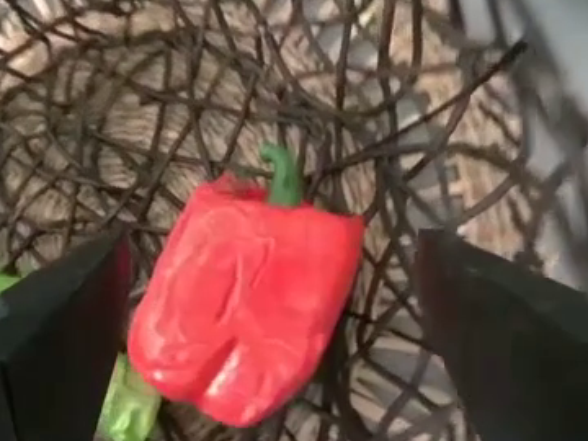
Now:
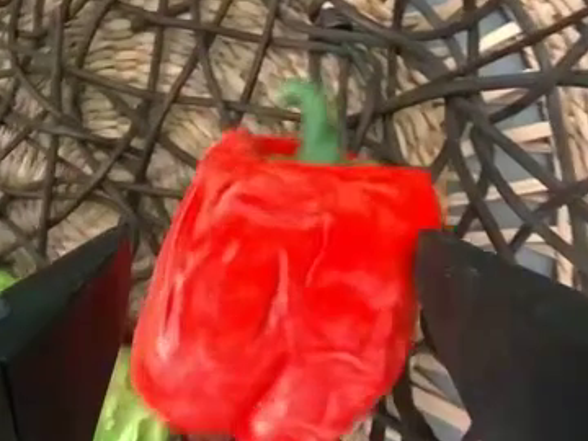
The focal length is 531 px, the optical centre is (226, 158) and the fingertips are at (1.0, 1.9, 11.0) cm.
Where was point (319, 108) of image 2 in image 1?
[284, 166]
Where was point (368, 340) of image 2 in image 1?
[295, 332]
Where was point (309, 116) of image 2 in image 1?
[276, 173]
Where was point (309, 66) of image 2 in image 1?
[277, 134]
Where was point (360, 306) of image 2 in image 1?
[290, 307]
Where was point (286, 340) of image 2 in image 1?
[237, 327]
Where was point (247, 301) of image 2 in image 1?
[212, 302]
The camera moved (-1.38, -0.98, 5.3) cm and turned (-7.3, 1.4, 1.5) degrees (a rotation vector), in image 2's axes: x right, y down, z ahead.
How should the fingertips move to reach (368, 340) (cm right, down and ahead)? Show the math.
Match in image 1: (295, 332)
Lens distortion: small
Corrected for the turn = (295, 332) rotated by (7.3, -1.4, -1.5) degrees = (283, 258)
Parallax in x = 283 − 368 = -85 px
Pixels from centre = 283 − 226 = 57 px
Depth = (focal length × move right − pixels from centre × move ahead) ÷ parallax = (531 × (-1.38) − 57 × 5.3) ÷ (-85) = (-732.78 − 302.1) ÷ (-85) = -1034.88 ÷ (-85) = 12.2 cm
Right of the camera = (x − centre x) × depth ÷ focal length = (368 − 226) × 12.2 ÷ 531 = 3.3 cm
Down from the camera = (y − centre y) × depth ÷ focal length = (340 − 158) × 12.2 ÷ 531 = 4.2 cm
Offset = (right, down, depth) − fingertips = (3.3, 4.2, 12.2) − (1.0, 1.9, 11.0) = (2.3, 2.3, 1.2) cm
Is that point where the fingertips would close? no
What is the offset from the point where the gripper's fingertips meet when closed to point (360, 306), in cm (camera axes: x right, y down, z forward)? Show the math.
Match in image 1: (290, 307)
Lens distortion: small
Corrected for the turn = (290, 307) rotated by (7.3, -1.4, -1.5) degrees = (278, 234)
Parallax in x = 278 − 360 = -82 px
Pixels from centre = 278 − 226 = 52 px
Depth = (focal length × move right − pixels from centre × move ahead) ÷ parallax = (531 × (-1.38) − 52 × 5.3) ÷ (-82) = (-732.78 − 275.6) ÷ (-82) = -1008.38 ÷ (-82) = 12.3 cm
Right of the camera = (x − centre x) × depth ÷ focal length = (360 − 226) × 12.3 ÷ 531 = 3.1 cm
Down from the camera = (y − centre y) × depth ÷ focal length = (306 − 158) × 12.3 ÷ 531 = 3.4 cm
Offset = (right, down, depth) − fingertips = (3.1, 3.4, 12.3) − (1.0, 1.9, 11.0) = (2.1, 1.5, 1.3) cm
Is that point where the fingertips would close? no
